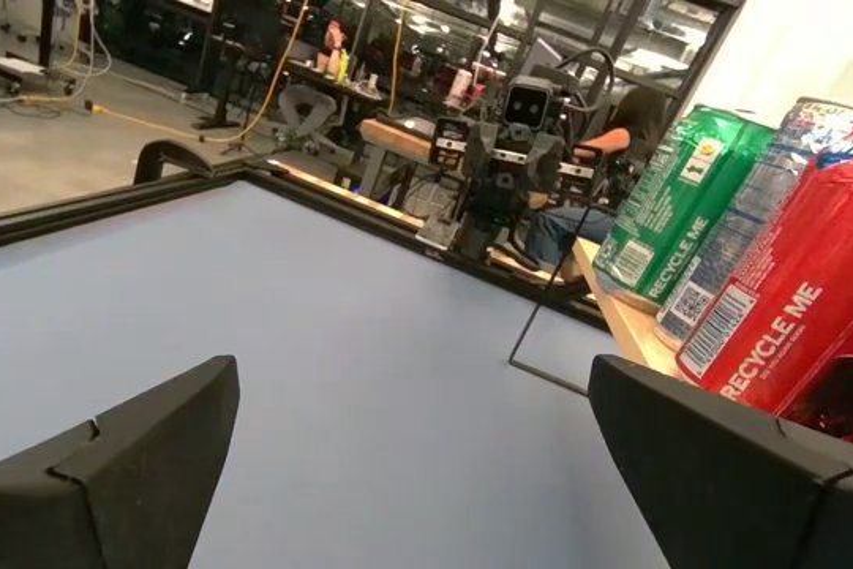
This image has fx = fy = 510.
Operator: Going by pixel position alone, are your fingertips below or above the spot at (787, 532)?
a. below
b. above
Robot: b.
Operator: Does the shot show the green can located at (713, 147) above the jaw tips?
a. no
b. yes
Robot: b.
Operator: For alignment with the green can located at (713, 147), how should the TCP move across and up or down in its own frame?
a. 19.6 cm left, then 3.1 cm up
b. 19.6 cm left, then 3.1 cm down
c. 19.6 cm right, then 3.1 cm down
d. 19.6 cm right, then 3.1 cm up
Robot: d.
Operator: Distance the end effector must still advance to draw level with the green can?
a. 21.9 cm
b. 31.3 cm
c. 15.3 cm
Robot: a.
